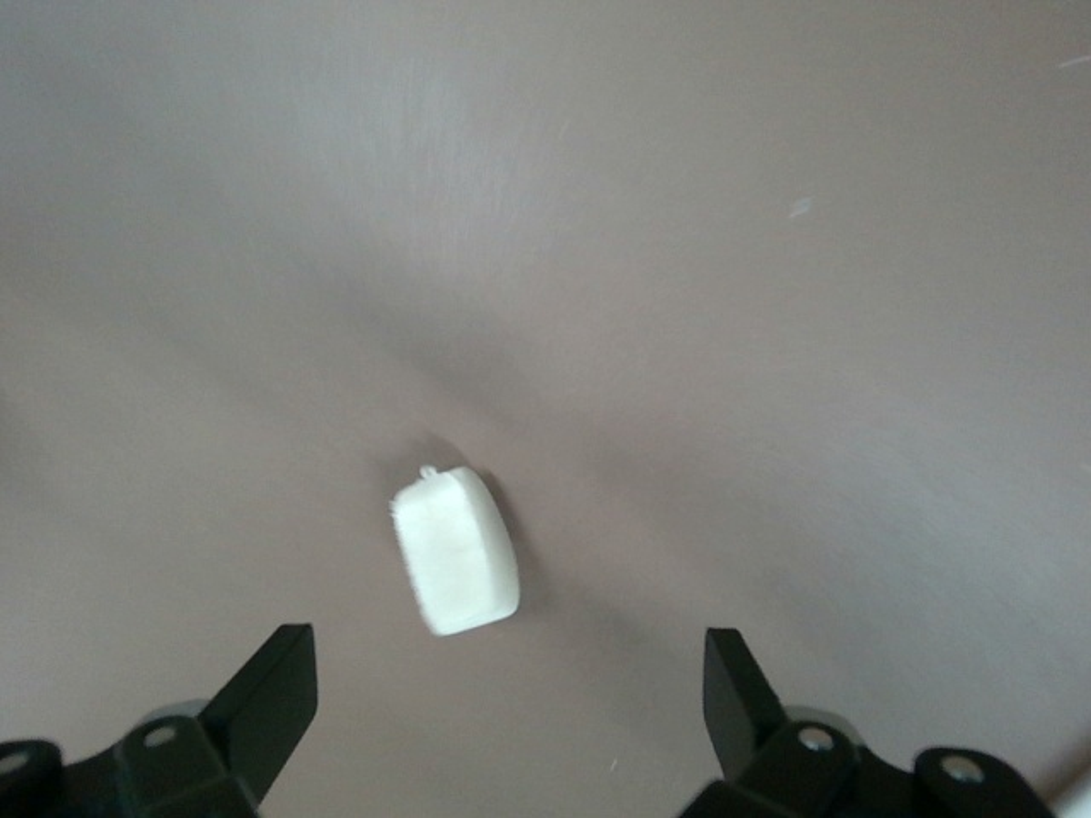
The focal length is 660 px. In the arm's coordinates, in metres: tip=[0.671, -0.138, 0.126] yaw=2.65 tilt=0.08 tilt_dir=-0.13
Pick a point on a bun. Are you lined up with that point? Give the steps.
Bun: pixel (456, 553)
Going straight down, the gripper lands at: (550, 520)
Gap right in the image ≈ -0.034 m
Gap up in the image ≈ -0.001 m
Image right, in the arm's axes = (cos(yaw), sin(yaw)) = (cos(2.65), sin(2.65)) = (-0.882, 0.472)
Image up, in the arm's axes = (-sin(yaw), cos(yaw)) = (-0.472, -0.882)
Move = gap right × image right + gap up × image up = -0.034 × (-0.882, 0.472) + (-0.001) × (-0.472, -0.882) = (0.030, -0.015) m
Goal = tip + move = (0.671, -0.138) + (0.030, -0.015) = (0.701, -0.153) m
Distance to move = √(0.030² + (-0.015)²) = 0.034 m
Lined up (within 0.02 m)? 0.034 ≥ 0.02, so no
